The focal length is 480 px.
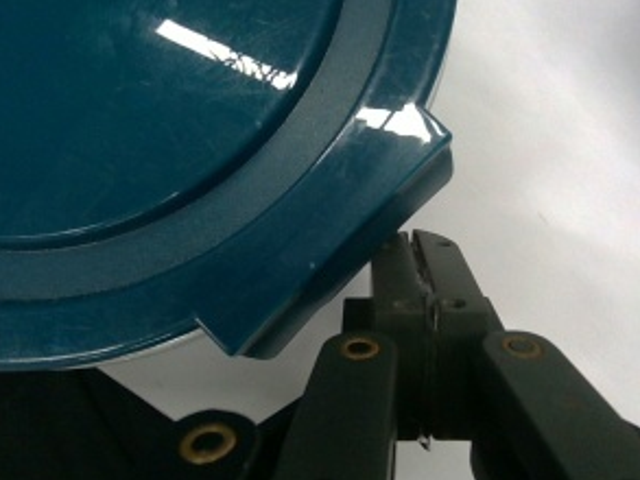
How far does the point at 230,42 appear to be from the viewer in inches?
3.73

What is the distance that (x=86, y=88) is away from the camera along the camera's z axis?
9.9 cm

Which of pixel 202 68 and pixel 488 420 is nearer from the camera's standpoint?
pixel 488 420

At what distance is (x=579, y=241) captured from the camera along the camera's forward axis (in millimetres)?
138

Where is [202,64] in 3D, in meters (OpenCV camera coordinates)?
(-0.023, -0.034, 0.095)

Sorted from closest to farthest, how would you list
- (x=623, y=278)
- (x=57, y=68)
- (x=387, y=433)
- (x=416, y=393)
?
(x=387, y=433), (x=416, y=393), (x=57, y=68), (x=623, y=278)

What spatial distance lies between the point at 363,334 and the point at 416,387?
0.043ft

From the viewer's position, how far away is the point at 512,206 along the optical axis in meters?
0.143

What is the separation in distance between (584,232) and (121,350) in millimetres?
129

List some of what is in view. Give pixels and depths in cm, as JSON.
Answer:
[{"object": "container", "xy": [127, 123], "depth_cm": 9.7}]

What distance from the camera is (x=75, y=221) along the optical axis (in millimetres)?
95

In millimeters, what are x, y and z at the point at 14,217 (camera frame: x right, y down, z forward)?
(-58, -4, 98)

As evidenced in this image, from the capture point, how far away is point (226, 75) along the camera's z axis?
0.308 feet

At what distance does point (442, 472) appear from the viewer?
0.138 m

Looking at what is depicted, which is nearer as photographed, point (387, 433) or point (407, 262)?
point (387, 433)

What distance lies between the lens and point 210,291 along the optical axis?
85mm

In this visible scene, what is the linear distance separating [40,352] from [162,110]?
0.050 meters
